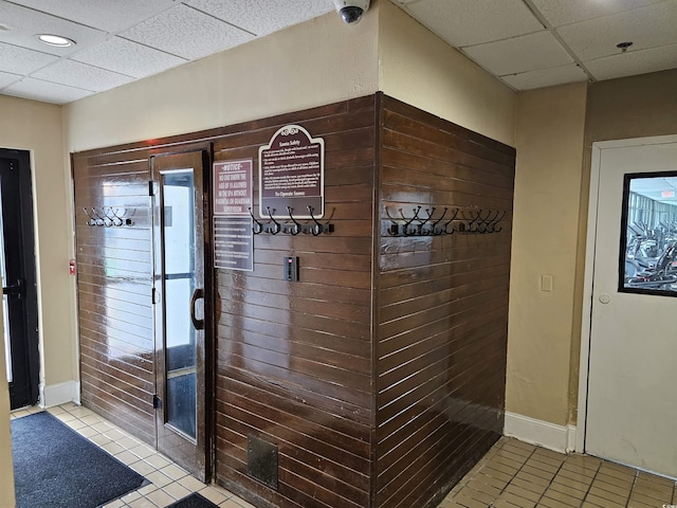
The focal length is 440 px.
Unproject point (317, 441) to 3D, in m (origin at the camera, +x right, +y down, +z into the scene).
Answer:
(-0.10, 0.92, 2.17)

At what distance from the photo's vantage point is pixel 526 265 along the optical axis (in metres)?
3.26

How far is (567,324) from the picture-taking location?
312 cm

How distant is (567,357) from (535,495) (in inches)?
38.1

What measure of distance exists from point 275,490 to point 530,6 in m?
2.66

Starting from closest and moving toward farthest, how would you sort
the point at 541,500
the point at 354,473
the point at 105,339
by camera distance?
1. the point at 354,473
2. the point at 541,500
3. the point at 105,339

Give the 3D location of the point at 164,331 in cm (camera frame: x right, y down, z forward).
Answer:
(-115, 52, 294)

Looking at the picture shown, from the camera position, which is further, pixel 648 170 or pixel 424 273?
pixel 648 170

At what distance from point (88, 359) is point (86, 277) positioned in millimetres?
682

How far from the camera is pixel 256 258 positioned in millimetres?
2381

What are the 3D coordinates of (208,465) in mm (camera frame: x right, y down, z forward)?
(-790, 1286, 2699)

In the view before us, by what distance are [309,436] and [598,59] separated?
2.65 metres

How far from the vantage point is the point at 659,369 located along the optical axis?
9.34 feet

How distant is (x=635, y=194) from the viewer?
2.90m

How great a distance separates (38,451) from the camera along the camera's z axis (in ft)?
10.0

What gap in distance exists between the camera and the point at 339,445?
6.88ft

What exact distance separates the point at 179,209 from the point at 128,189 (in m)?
0.60

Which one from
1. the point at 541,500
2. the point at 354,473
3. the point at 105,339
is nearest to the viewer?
the point at 354,473

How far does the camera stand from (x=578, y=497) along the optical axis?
2615 mm

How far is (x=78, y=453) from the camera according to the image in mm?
3037

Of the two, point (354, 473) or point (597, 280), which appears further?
point (597, 280)

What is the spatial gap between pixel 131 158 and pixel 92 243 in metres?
0.89
